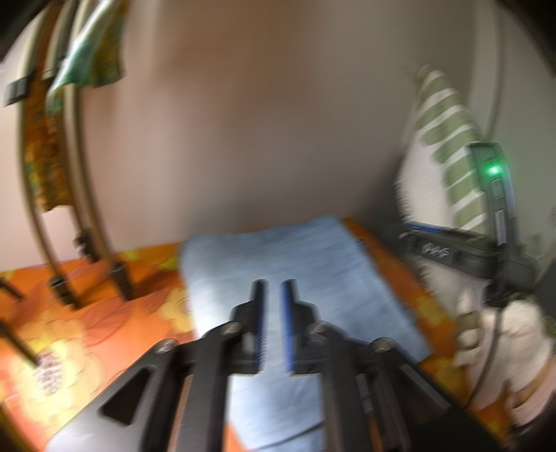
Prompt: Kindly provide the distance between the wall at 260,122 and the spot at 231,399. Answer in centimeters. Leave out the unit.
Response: 28.0

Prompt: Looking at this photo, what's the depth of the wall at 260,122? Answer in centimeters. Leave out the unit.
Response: 23.4

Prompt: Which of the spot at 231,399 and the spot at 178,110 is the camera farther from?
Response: spot at 178,110

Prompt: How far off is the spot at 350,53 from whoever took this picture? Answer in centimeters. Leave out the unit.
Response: 21.3

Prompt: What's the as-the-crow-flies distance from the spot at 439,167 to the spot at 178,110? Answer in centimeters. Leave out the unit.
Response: 40.7

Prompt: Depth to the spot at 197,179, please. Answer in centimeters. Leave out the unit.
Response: 24.2

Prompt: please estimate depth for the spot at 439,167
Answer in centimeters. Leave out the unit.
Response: 28.6

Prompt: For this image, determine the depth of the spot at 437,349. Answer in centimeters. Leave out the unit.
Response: 19.7

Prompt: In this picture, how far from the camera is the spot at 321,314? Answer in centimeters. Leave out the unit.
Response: 19.1

